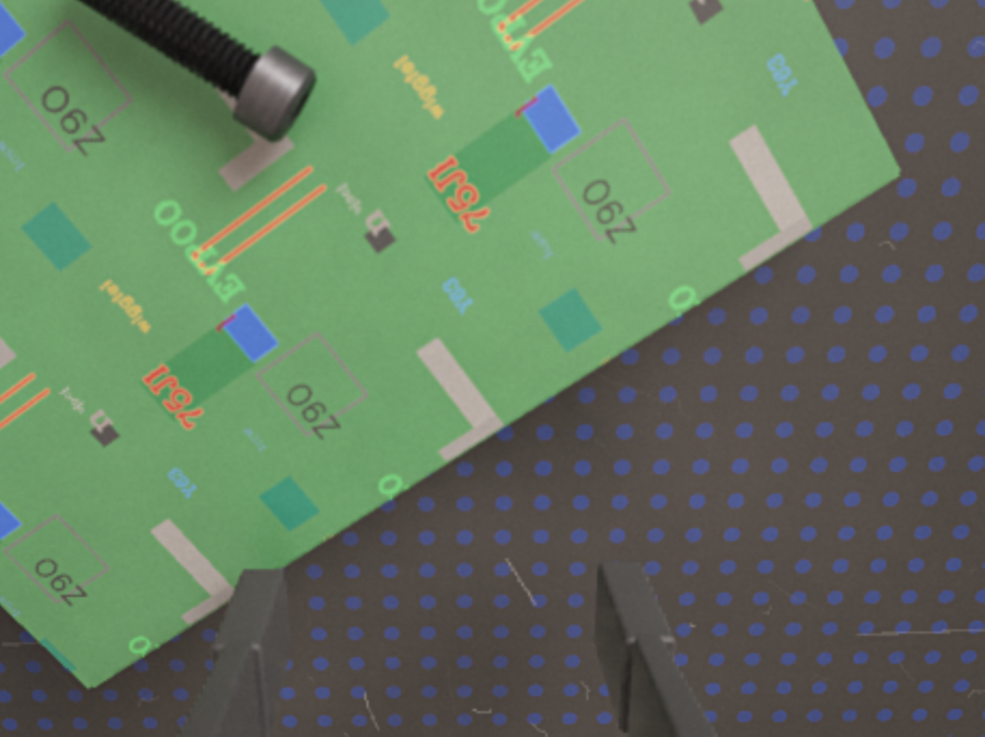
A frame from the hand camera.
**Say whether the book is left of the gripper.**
yes

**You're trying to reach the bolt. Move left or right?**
left

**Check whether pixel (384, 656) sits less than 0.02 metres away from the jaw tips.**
no

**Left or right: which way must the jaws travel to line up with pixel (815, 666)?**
right

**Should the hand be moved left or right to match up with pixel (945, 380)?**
right

